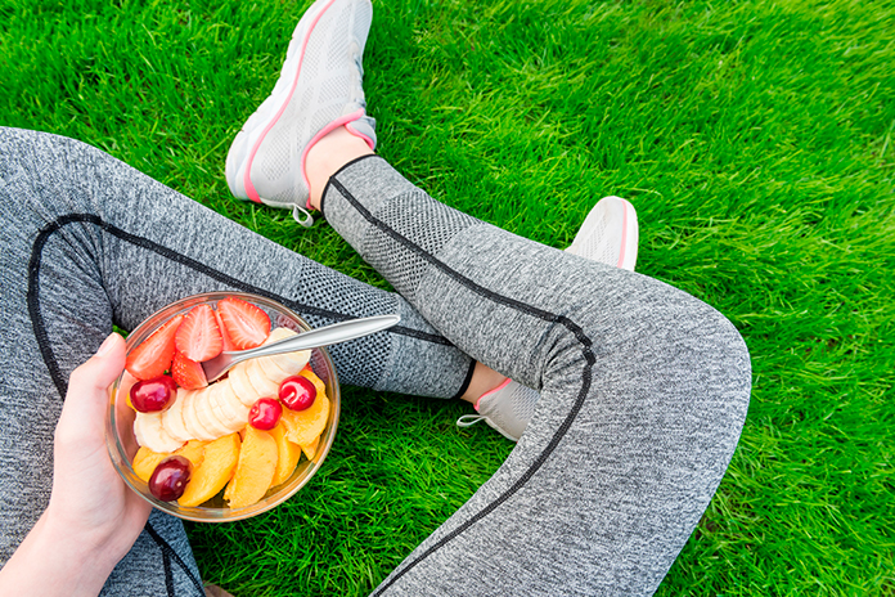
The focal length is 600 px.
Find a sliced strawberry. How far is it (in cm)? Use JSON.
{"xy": [154, 351], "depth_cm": 37.1}
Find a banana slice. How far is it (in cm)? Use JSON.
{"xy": [176, 418], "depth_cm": 35.9}
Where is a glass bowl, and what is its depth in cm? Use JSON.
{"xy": [216, 506], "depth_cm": 37.7}
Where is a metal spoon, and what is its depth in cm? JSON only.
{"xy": [302, 341], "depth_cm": 37.1}
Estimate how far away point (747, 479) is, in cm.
60.5
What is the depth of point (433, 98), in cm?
66.2
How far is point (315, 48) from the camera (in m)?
0.627
